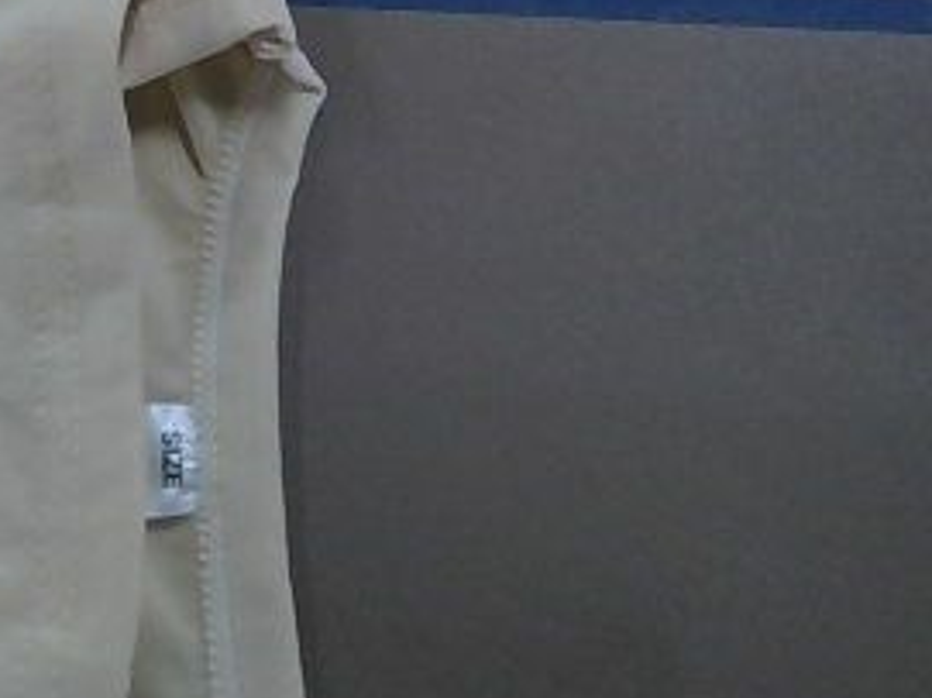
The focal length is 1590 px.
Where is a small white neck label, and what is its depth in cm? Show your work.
Position in the image: (173, 431)
Edge pixels: (173, 404), (173, 517)
Apparent size = 517 − 404 = 113 px
Real size ≈ 2.0 cm
Depth = focal length × real size ÷ apparent size = 1590 × 2.0 ÷ 113 = 28.1 cm
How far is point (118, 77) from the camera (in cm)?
29.3
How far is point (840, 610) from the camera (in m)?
0.27
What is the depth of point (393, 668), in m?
0.27
